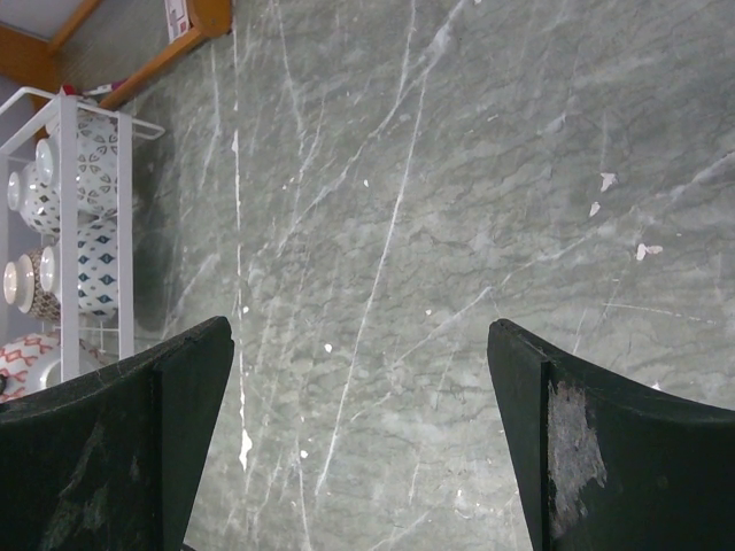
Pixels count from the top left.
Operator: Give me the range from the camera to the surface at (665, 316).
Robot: 21.6 centimeters
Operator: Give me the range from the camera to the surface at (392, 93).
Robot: 32.4 centimeters
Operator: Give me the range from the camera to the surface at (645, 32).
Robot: 22.4 centimeters
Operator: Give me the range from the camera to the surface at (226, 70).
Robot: 45.5 centimeters
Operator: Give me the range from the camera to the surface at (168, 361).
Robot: 10.1 centimeters
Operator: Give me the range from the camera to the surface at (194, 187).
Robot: 48.9 centimeters
